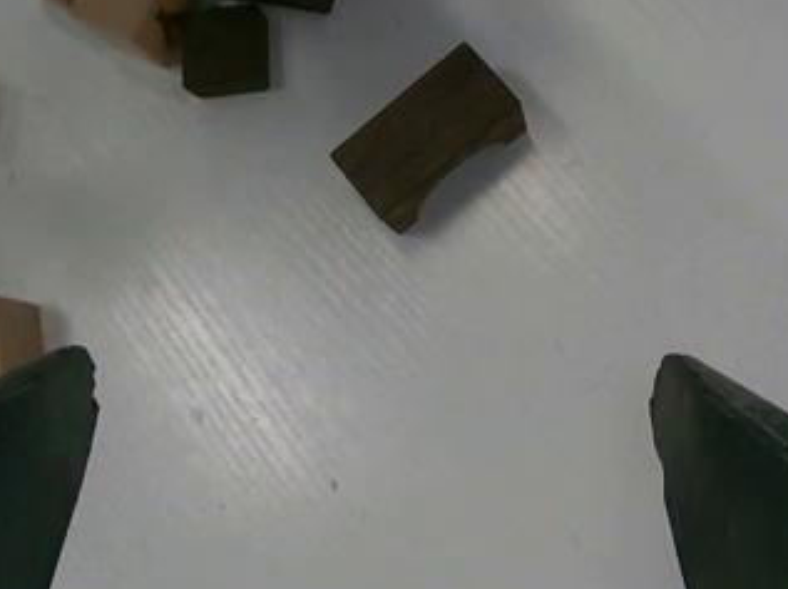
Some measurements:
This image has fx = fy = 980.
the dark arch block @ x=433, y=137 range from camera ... 13 in
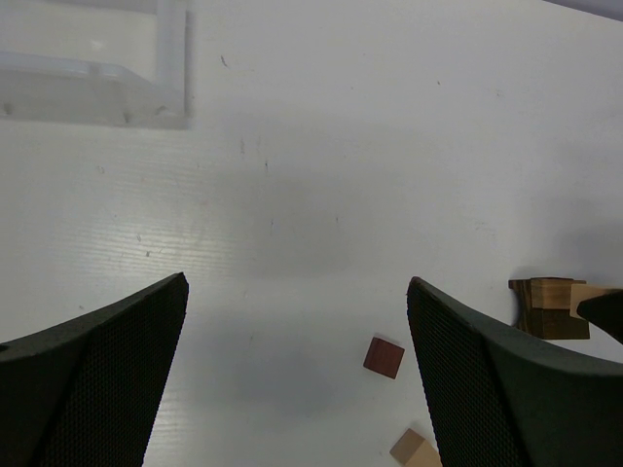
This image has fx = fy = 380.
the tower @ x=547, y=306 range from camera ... 15 in
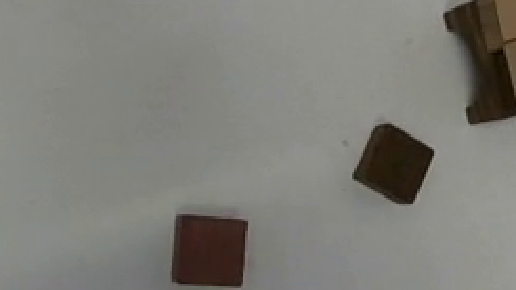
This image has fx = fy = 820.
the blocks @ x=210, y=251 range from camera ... 14 in
